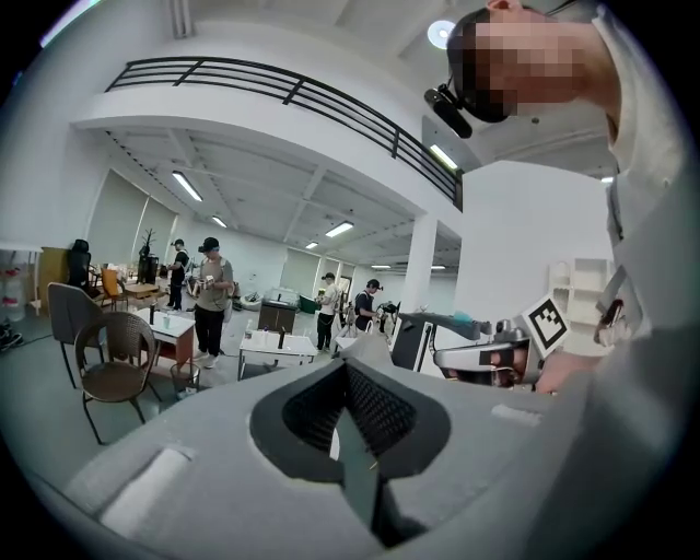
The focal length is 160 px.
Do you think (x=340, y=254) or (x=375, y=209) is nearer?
(x=375, y=209)

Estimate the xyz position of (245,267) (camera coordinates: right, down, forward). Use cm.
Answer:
(-355.8, -36.1, 535.1)

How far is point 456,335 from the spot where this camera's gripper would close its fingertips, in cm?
132.4

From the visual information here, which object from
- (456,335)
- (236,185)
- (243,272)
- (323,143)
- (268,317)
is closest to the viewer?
(456,335)

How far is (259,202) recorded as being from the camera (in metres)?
3.383

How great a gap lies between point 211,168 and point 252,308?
4.240 meters

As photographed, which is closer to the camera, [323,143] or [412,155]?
[323,143]

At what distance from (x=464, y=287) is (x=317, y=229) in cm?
385.0

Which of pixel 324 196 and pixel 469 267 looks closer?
pixel 469 267

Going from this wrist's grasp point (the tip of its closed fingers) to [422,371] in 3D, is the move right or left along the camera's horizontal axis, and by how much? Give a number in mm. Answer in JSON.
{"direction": "right", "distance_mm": 626}

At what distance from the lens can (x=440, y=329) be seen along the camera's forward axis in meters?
1.168

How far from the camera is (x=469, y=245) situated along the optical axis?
236.2cm

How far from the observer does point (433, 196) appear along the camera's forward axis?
2137mm

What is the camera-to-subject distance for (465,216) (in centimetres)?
249.7

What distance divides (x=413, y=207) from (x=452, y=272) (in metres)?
3.918

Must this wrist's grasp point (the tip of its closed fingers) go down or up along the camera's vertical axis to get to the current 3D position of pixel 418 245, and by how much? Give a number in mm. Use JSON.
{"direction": "up", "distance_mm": 497}

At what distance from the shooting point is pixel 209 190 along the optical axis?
282.7cm

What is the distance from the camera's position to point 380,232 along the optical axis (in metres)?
3.925

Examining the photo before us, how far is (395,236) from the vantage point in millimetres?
3651

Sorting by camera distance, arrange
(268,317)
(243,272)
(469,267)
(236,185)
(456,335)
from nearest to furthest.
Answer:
(456,335) → (469,267) → (236,185) → (268,317) → (243,272)

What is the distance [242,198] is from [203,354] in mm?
3320

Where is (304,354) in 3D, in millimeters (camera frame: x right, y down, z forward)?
(-390, 740, 1465)

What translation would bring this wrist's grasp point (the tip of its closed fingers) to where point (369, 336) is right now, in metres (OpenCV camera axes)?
(0.208, 0.486, 1.340)

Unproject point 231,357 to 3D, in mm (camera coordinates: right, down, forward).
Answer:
(-1800, 1259, 2150)

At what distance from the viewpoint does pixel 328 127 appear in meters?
1.399

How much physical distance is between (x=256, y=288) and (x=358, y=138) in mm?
5546

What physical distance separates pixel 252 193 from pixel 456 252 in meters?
5.071
